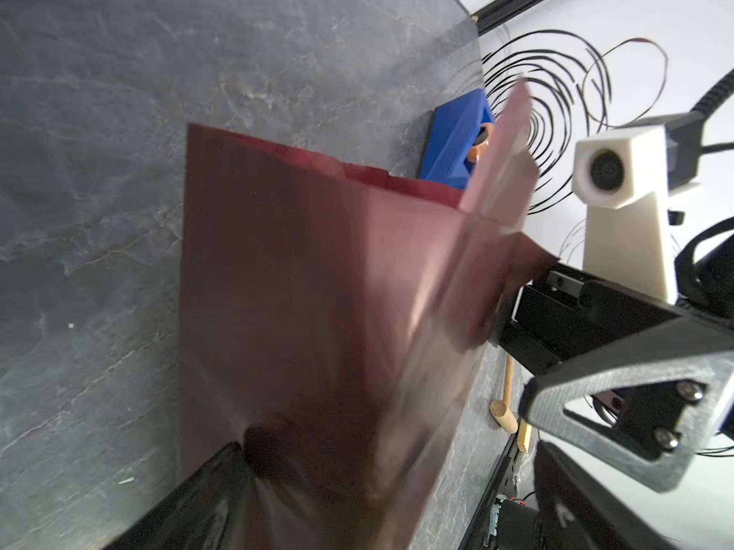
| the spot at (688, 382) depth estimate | 4.2 inches. |
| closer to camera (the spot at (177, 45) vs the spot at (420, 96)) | The spot at (177, 45). |
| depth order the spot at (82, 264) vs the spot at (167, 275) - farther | The spot at (167, 275). |
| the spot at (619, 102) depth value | 19.6 inches. |
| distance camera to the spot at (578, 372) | 4.3 inches. |
